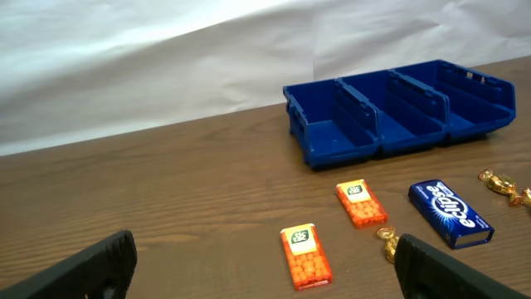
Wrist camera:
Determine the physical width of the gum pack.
42 mm
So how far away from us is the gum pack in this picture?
265 mm
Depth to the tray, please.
482 mm
